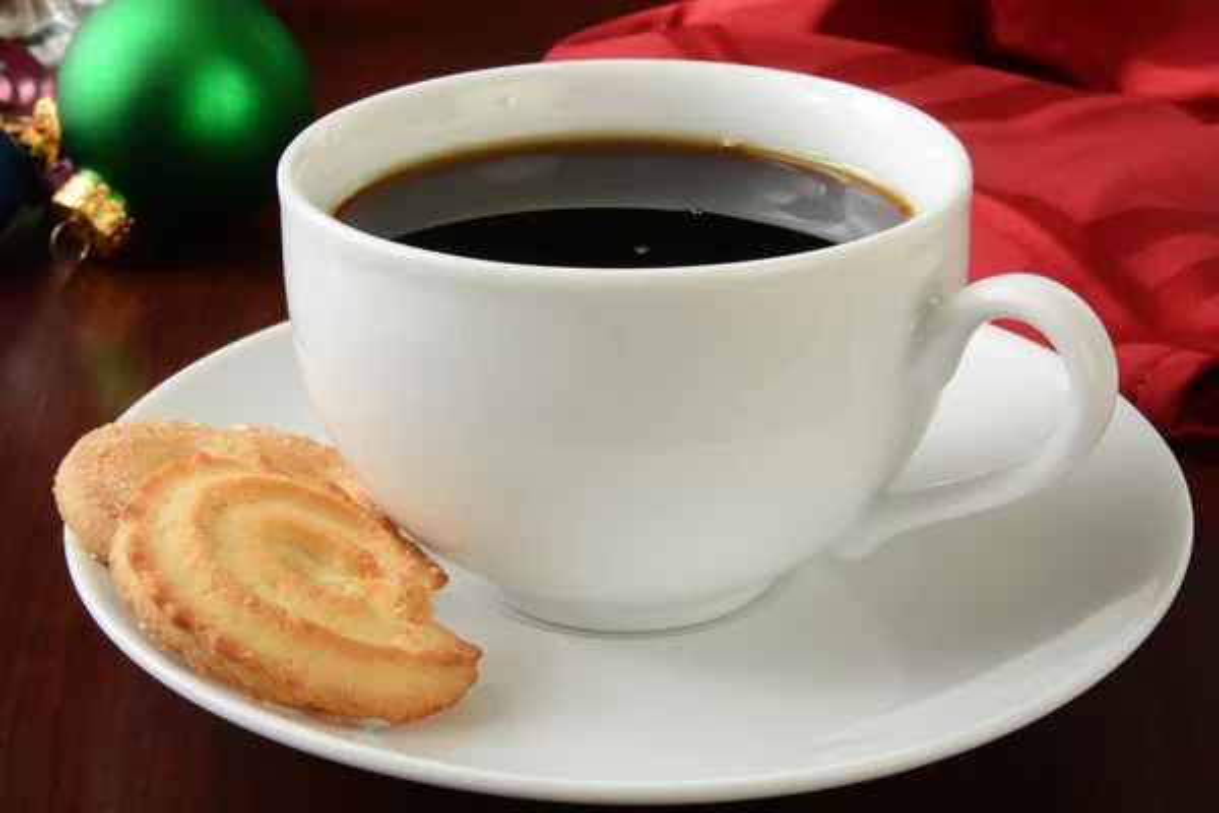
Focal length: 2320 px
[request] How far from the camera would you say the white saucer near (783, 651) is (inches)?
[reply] 12 in or so.
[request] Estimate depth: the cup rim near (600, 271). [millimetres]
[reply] Its depth is about 278 mm.
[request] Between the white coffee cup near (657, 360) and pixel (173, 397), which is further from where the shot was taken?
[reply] That's pixel (173, 397).
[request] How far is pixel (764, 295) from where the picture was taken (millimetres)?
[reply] About 281 mm.
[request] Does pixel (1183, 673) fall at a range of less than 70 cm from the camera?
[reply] yes
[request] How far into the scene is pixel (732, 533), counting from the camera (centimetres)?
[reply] That's 30 cm.
